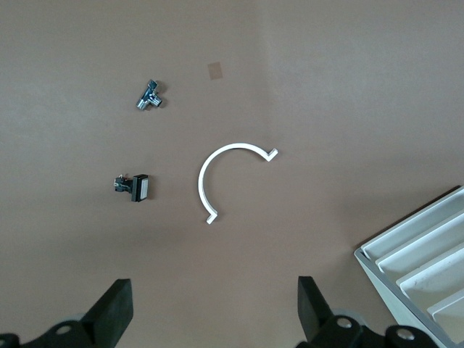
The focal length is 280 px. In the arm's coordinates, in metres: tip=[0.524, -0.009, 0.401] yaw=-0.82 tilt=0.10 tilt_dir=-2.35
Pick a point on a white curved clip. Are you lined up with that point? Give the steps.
White curved clip: pixel (239, 145)
Going straight down, the gripper lands at: (228, 171)
Offset right in the picture: about 0.024 m
Offset up in the picture: about 0.052 m
Picture right, in the arm's axes = (cos(yaw), sin(yaw)) = (cos(-0.82), sin(-0.82)) = (0.682, -0.731)
Picture up, in the arm's axes = (-sin(yaw), cos(yaw)) = (0.731, 0.682)
Move = offset right * picture right + offset up * picture up = 0.024 * (0.682, -0.731) + 0.052 * (0.731, 0.682) = (0.054, 0.018) m
Goal = tip + move = (0.524, -0.009) + (0.054, 0.018) = (0.578, 0.009) m
Distance to move = sqrt(0.054^2 + 0.018^2) = 0.057 m
Lined up (within 0.02 m)? 0.057 >= 0.02, so no
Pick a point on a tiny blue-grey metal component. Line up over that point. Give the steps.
Tiny blue-grey metal component: pixel (150, 97)
Going straight down, the gripper lands at: (228, 171)
Offset right in the picture: about -0.141 m
Offset up in the picture: about 0.145 m
Picture right, in the arm's axes = (cos(yaw), sin(yaw)) = (cos(-0.82), sin(-0.82)) = (0.682, -0.731)
Picture up, in the arm's axes = (-sin(yaw), cos(yaw)) = (0.731, 0.682)
Move = offset right * picture right + offset up * picture up = -0.141 * (0.682, -0.731) + 0.145 * (0.731, 0.682) = (0.010, 0.202) m
Goal = tip + move = (0.524, -0.009) + (0.010, 0.202) = (0.534, 0.193) m
Distance to move = sqrt(0.010^2 + 0.202^2) = 0.202 m
Lined up already (within 0.02 m)? 0.202 >= 0.02, so no
